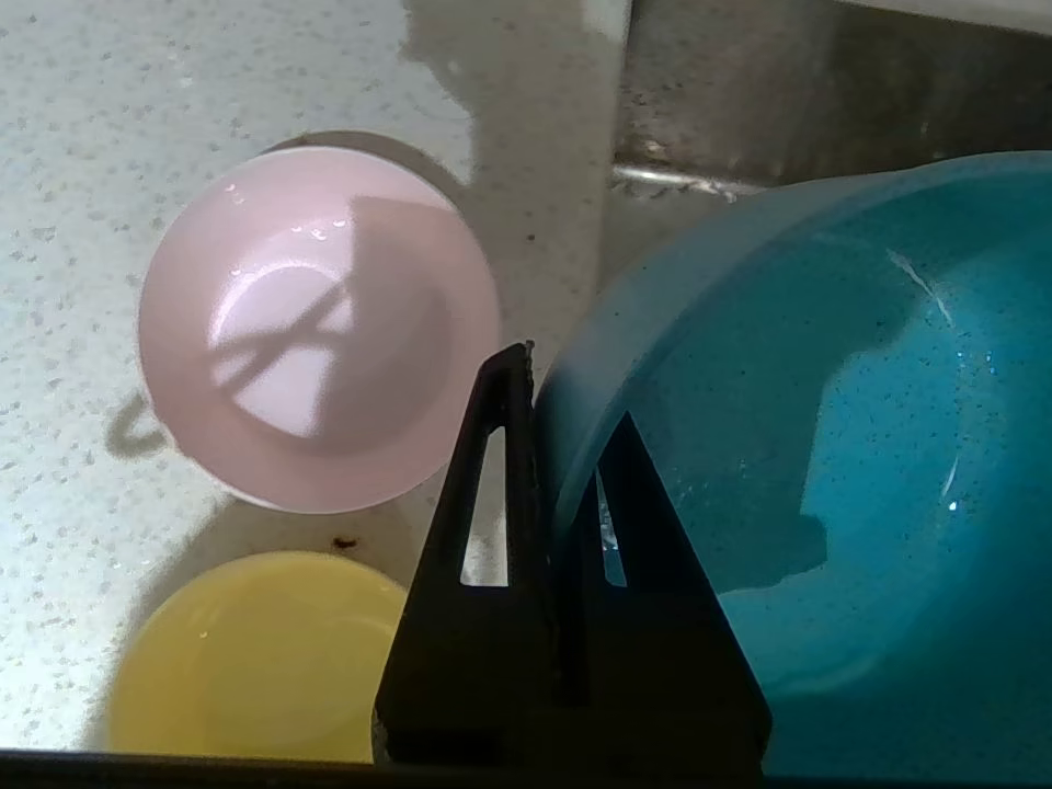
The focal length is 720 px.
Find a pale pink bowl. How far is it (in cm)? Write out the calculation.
Location: (320, 302)
Opposite edges: (239, 495), (387, 161)
Apparent span = sqrt((387 - 239)**2 + (495 - 161)**2) = 365 px
True span ~ 12.1 cm
Depth = focal length * true span / apparent span = 720 * 12.1 / 365 = 23.9 cm
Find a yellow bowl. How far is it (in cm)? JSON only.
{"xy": [248, 677], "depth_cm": 27.6}
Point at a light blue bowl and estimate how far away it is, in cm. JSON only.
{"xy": [876, 357], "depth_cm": 14.7}
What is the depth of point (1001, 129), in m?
0.375
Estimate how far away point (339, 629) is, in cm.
28.0
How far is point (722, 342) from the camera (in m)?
0.140
